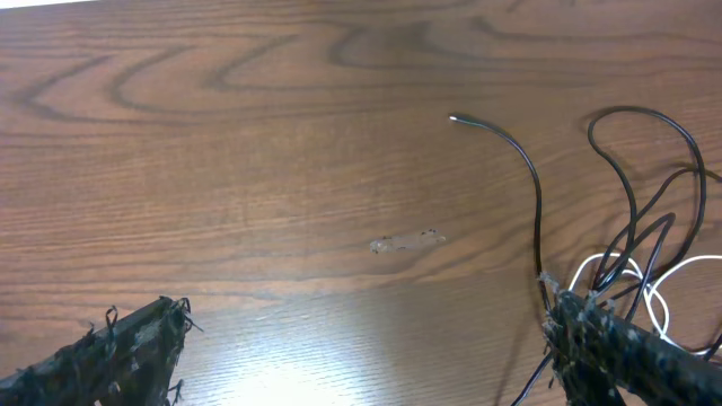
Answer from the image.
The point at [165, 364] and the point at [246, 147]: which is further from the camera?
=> point at [246, 147]
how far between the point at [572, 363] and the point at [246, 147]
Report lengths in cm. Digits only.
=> 37.0
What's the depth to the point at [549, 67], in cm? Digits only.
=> 41.8
